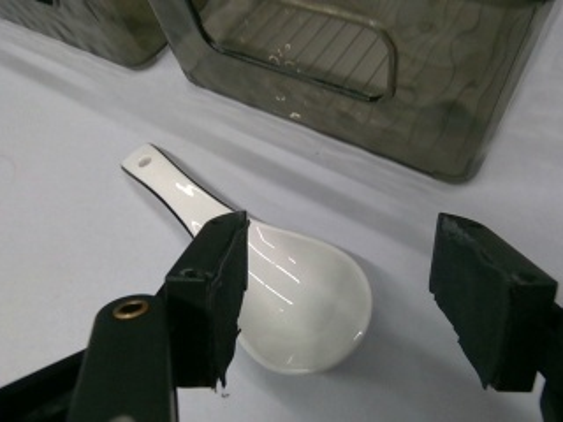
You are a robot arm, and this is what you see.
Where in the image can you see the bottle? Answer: I can't tell, because I don't see any bottle.
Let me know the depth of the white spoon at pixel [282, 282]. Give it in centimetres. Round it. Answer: 14 cm
